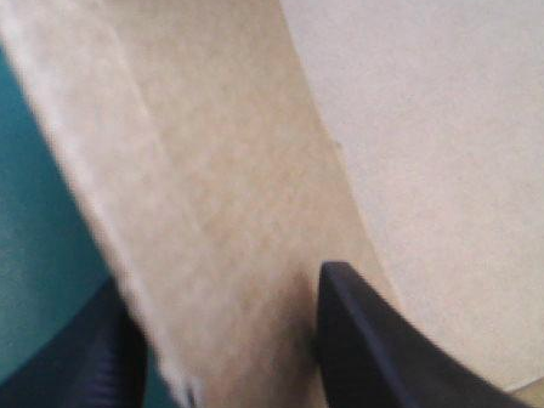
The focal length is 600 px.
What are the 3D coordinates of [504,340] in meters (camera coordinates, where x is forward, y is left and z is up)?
(0.222, -0.080, -0.047)

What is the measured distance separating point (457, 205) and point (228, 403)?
0.133 metres

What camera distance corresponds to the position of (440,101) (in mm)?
196

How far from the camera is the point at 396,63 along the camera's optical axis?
0.190m

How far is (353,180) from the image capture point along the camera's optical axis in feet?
0.648

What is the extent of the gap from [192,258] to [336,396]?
3.7 centimetres

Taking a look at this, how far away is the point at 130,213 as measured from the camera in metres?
0.082

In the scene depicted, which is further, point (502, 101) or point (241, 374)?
point (502, 101)

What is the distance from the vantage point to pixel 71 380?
0.257ft

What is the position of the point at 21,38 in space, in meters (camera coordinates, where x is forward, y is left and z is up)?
(0.069, 0.030, 0.020)

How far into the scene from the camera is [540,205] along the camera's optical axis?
0.691ft

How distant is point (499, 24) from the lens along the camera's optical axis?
192mm

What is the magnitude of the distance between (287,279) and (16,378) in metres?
0.060

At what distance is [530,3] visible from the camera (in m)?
0.192

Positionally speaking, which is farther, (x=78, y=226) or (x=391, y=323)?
(x=78, y=226)

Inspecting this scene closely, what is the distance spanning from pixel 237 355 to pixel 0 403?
0.126 feet

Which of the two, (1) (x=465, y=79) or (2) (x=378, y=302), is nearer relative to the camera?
(2) (x=378, y=302)

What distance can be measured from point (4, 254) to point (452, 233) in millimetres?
147

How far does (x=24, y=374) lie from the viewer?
0.262 feet

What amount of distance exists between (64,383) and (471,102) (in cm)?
16.0

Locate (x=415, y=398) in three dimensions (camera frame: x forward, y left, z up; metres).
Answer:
(0.076, -0.017, -0.023)
